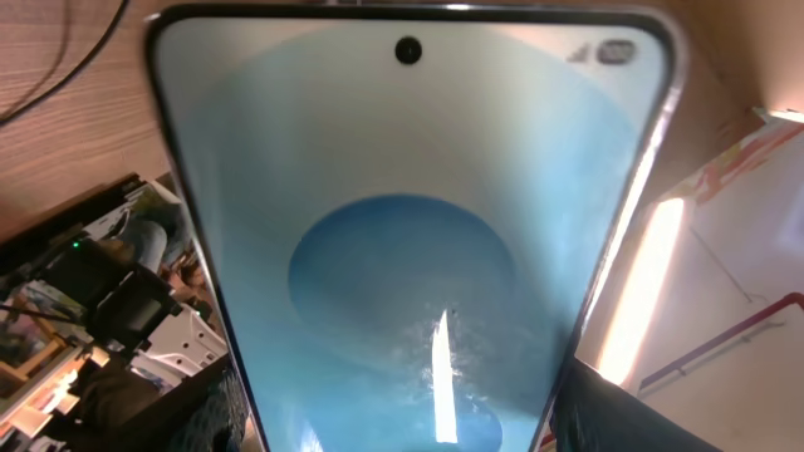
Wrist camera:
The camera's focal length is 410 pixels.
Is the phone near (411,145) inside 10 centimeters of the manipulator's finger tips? yep
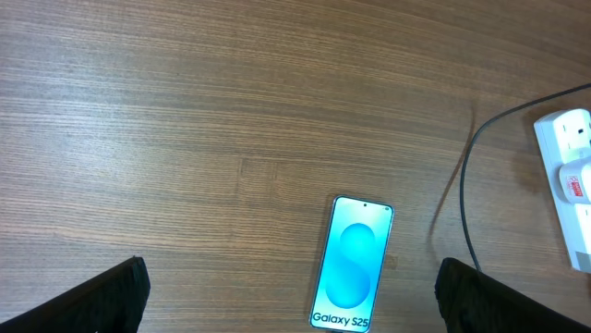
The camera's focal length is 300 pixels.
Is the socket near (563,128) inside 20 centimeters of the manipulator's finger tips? nope
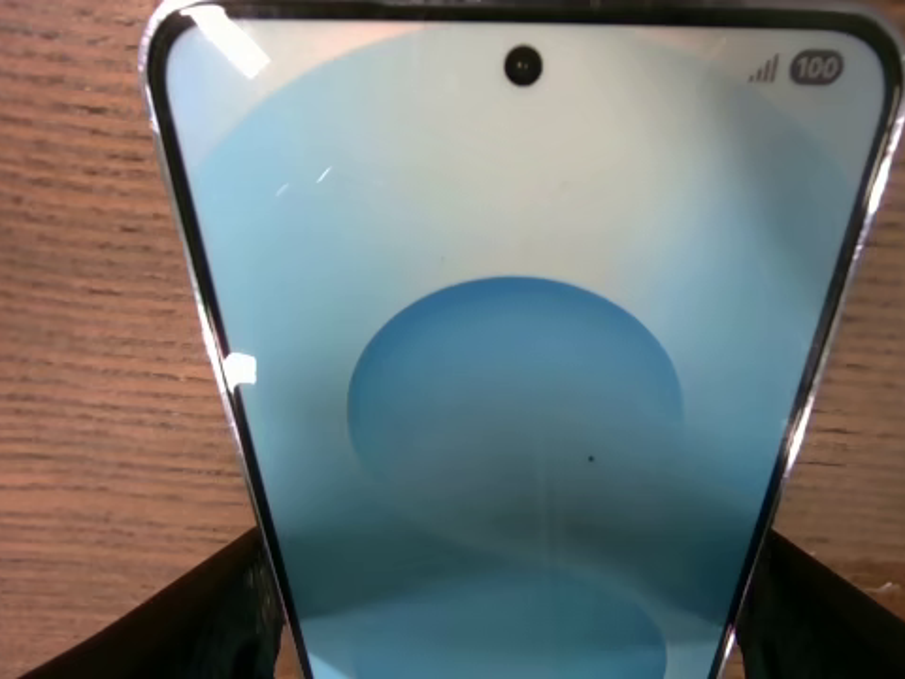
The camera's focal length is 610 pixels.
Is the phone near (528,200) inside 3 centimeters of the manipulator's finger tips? nope
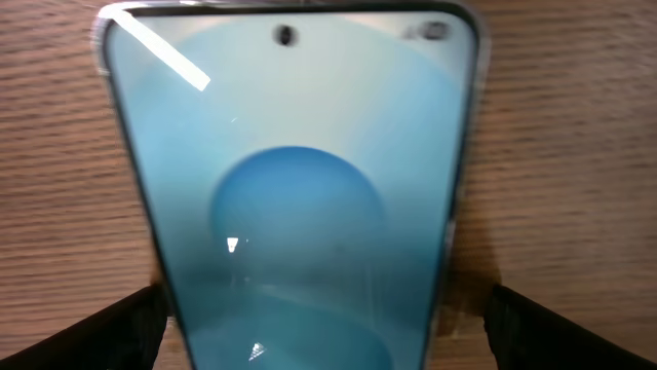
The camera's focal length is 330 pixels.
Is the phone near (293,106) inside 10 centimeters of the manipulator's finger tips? yep
